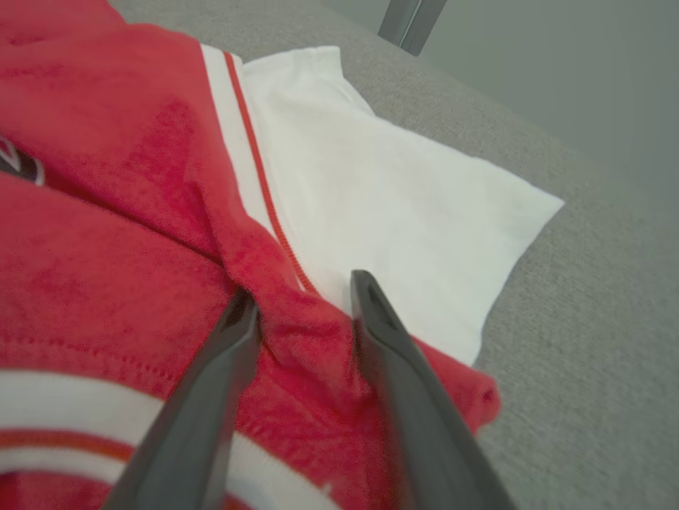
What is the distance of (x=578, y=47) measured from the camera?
47.8 centimetres

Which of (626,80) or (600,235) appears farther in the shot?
(626,80)

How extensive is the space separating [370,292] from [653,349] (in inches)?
5.23

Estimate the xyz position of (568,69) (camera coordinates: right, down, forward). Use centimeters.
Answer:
(30.7, -25.0, 49.9)

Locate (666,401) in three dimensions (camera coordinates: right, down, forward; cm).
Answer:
(12.2, 5.5, 14.0)

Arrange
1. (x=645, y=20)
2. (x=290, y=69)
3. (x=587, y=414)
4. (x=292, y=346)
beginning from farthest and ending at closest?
(x=645, y=20) > (x=290, y=69) > (x=587, y=414) > (x=292, y=346)

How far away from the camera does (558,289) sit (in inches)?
5.95

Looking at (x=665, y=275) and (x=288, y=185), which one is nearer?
(x=288, y=185)

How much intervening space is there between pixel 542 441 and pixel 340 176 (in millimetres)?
110

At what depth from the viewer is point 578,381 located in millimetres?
128

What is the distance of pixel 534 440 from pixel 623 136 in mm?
577

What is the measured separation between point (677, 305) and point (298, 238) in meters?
0.187

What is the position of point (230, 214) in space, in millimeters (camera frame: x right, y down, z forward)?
(-32, -12, 100)

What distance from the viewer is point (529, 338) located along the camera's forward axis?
131mm

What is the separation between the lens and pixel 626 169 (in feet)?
1.805

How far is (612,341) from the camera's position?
146 millimetres

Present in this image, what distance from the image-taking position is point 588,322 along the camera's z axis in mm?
147

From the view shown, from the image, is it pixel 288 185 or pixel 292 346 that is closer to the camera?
pixel 292 346

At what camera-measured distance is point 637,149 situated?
0.529 m

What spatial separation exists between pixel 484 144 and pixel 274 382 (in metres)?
0.173

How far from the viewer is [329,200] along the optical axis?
133 millimetres

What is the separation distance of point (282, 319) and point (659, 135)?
635mm

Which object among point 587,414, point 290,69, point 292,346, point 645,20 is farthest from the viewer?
point 645,20
